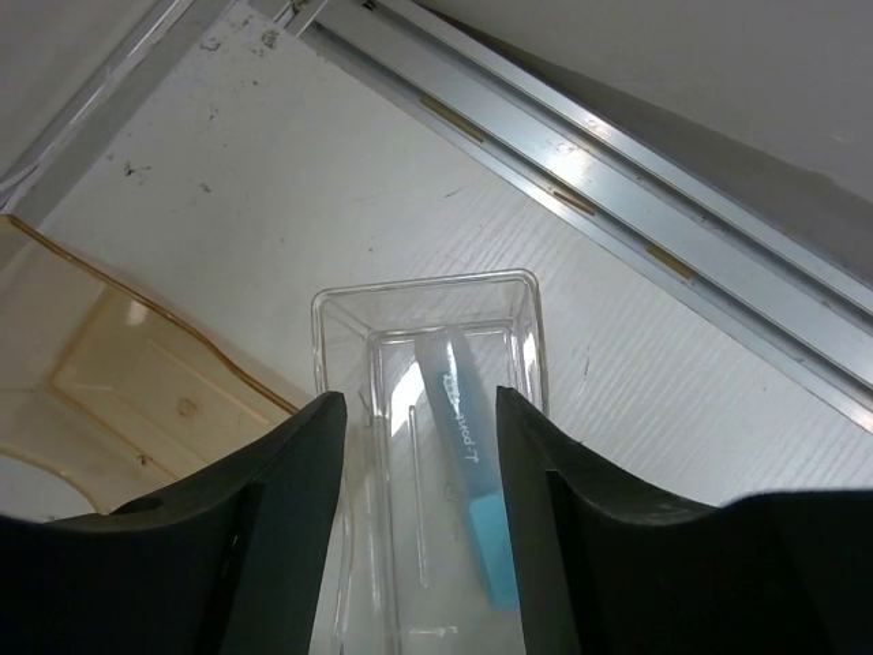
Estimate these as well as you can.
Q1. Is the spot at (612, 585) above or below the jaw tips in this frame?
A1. The spot at (612, 585) appears below the jaw tips in the frame.

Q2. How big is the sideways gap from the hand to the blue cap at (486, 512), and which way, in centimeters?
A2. Should be 2.4 cm to the right.

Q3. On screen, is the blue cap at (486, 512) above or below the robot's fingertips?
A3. In the camera image, the blue cap at (486, 512) is below the robot's fingertips.

